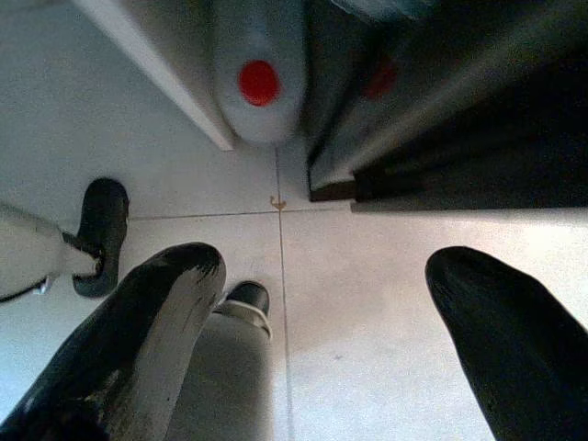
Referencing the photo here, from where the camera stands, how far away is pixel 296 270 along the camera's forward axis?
24.09 inches

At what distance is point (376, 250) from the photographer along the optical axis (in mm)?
609

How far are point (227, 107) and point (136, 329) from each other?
38.9 centimetres

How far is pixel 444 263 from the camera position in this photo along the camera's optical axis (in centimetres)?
9.5

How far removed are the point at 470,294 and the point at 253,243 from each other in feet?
1.764

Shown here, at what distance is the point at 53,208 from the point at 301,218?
0.419m

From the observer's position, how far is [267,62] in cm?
39.8

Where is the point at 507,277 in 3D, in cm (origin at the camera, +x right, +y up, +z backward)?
(4.5, -1.3, -7.8)

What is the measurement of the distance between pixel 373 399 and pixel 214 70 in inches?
21.55

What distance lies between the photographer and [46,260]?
40.2 centimetres

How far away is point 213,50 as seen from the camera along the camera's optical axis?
406mm

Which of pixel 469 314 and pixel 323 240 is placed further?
pixel 323 240

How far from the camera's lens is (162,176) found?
0.621 metres

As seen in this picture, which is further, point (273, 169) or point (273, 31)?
point (273, 169)

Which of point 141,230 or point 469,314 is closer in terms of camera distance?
point 469,314

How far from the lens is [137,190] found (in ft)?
2.027

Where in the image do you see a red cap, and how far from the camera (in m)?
[258,83], 0.401 m

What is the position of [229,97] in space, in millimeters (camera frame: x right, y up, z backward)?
(-72, 133, -416)
